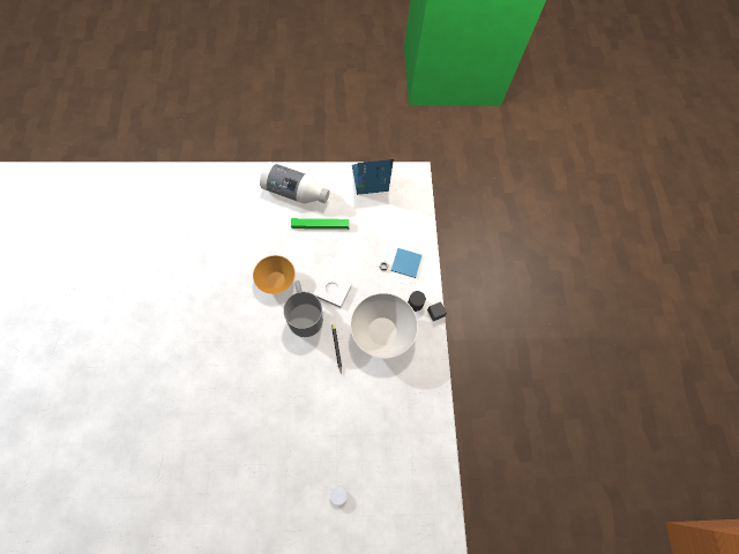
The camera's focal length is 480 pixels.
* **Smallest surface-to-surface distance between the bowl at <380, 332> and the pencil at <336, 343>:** 0.044m
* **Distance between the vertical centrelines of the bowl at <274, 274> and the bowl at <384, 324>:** 0.235m
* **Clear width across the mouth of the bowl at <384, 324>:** 0.122m
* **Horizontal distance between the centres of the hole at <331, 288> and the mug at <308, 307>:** 0.080m
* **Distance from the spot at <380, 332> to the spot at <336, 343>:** 0.087m
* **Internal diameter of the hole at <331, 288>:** 0.026m
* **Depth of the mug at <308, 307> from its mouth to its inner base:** 0.065m
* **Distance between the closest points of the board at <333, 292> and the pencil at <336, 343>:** 0.036m
